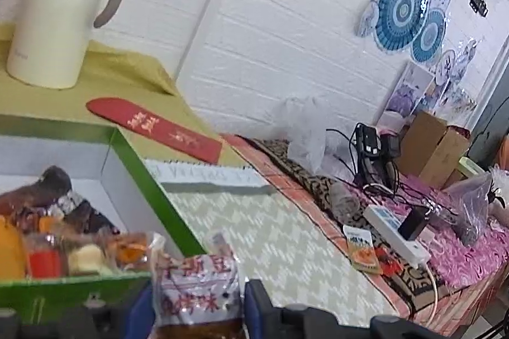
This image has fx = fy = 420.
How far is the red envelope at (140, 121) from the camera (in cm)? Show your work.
Actual span ≈ 23.0 cm
Endpoints: (91, 99), (219, 156)
Apparent span = √((219 - 91)² + (156 - 99)²) = 140 px
Distance from the camera = focal length · actual span / apparent span = 420 · 23.0 / 140 = 69.0 cm
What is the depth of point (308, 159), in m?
1.025
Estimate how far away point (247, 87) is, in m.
1.024
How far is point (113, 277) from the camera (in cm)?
24.3
